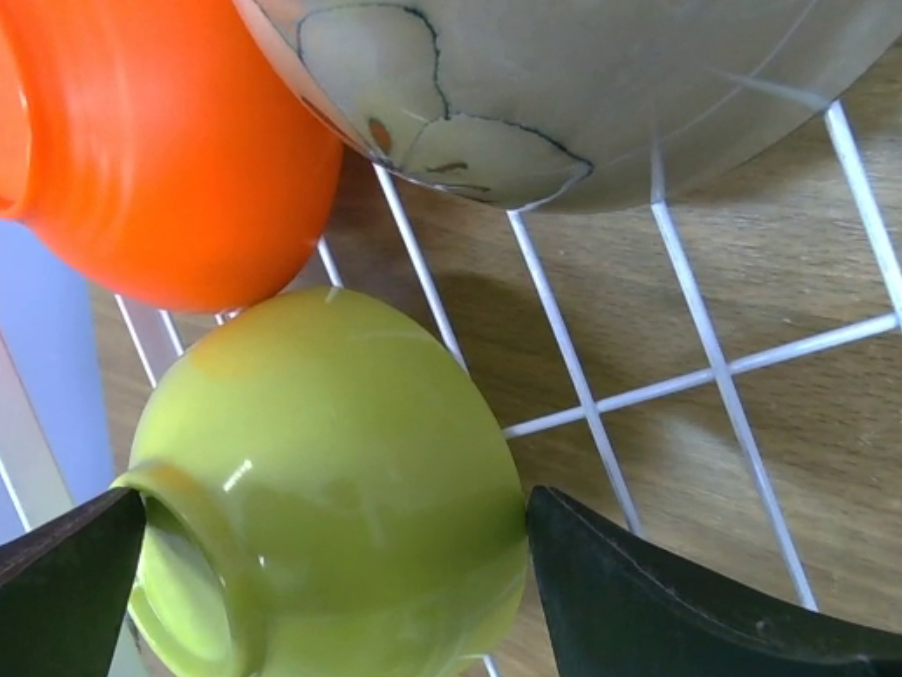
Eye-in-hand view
(1) In gripper-forward terms, how far away is the orange bowl at pixel x=131, y=140 from the tips? Tell me briefly.
Solution: Still 0.048 m.
(2) does the gripper's pointing line pass within 0.036 m of the lime-green bowl at pixel x=358, y=428
Solution: Yes.
(3) So is the tan bowl at pixel x=567, y=81 left of the fingers, or right of them? Tell me briefly.
Solution: right
(4) On which side, left or right, of the fingers is the orange bowl at pixel x=131, y=140? Tell me briefly.
Solution: Left, I think.
